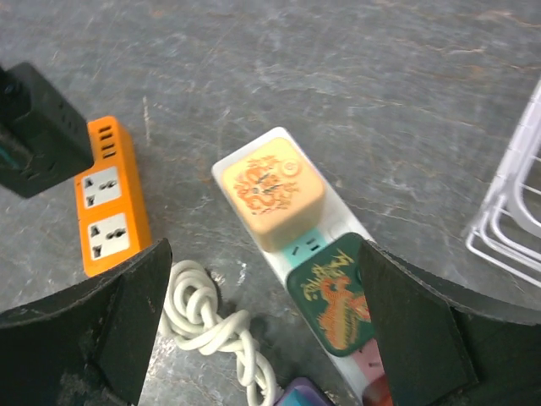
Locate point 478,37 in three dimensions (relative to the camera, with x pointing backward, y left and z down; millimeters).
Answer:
(-362, -231, -184)

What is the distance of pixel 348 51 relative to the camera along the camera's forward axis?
0.37 metres

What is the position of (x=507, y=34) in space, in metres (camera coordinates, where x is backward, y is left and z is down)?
(-0.359, -0.262, -0.186)

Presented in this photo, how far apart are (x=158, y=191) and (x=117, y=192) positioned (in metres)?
0.04

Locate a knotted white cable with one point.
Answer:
(203, 317)

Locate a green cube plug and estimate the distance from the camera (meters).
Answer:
(331, 292), 0.190 meters

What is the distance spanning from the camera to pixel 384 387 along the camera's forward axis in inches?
7.69

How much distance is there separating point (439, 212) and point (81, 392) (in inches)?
11.50

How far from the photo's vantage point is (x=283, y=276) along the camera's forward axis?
254 millimetres

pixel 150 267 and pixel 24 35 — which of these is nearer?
pixel 150 267

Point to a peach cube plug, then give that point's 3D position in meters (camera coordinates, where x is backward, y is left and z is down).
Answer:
(273, 190), at (-0.217, -0.003, -0.008)

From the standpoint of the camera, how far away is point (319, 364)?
256 mm

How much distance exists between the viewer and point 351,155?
12.65 inches

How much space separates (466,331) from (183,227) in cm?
27.0

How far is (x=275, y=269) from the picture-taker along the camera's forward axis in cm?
25.7

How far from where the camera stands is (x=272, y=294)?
0.915ft

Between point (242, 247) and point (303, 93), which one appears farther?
point (303, 93)

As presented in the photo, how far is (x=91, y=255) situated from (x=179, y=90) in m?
0.20

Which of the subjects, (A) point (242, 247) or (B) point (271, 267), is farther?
(A) point (242, 247)

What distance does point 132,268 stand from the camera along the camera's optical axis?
111 millimetres
